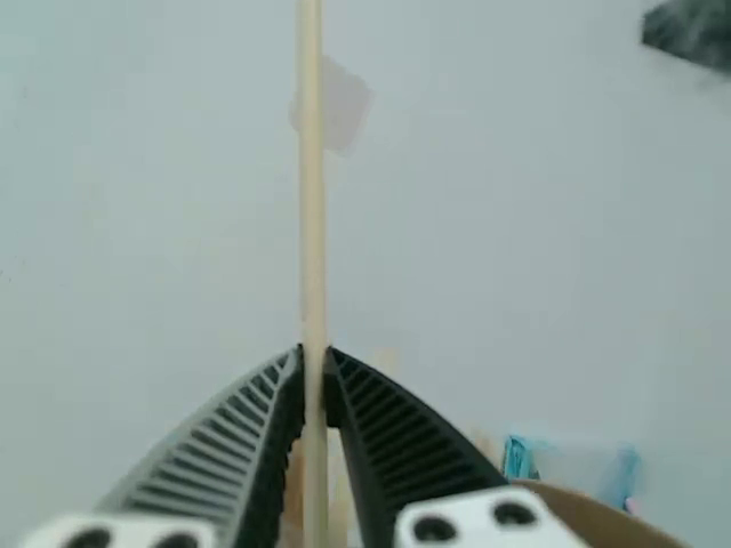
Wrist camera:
**Question:** how far away is the point at (x=643, y=167) from the camera in this shot
**Answer:** ~548 millimeters

**Question:** Of the point at (x=708, y=387) and the point at (x=504, y=77), which sits deeper in the scene?
**Answer:** the point at (x=708, y=387)

**Question:** Guess how far the point at (x=470, y=365) is from the lens.
**Answer:** ~478 millimeters

**Question:** Quick check: how far is the point at (x=470, y=365) from the point at (x=643, y=167)?
**Answer:** ~288 millimeters

